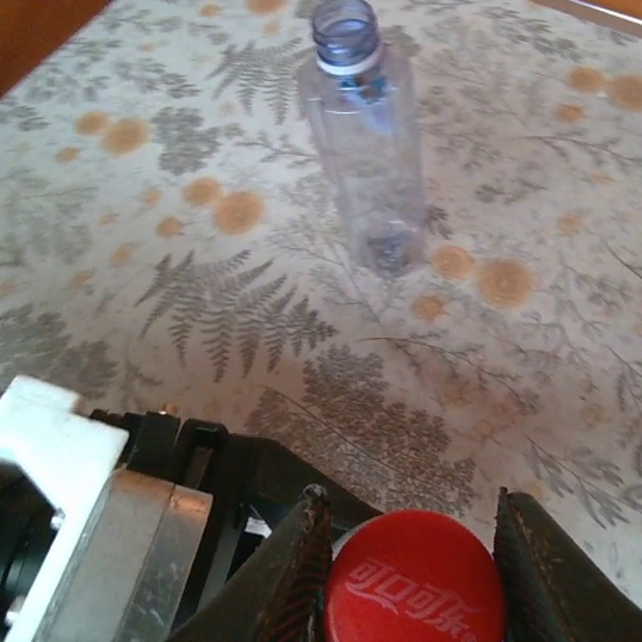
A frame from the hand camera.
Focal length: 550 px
- For alignment with the bottle at (356, 80), is a left correction of the hand required?
- Yes
- Still short of the bottle at (356, 80) after the jaws advance 27 cm straight ahead?
- No
- up/down in my cam frame to face the bottle at (356, 80)
- Up
- Check whether the red cap at (415, 595) sits less than 3.4 cm away from the jaw tips.
- Yes
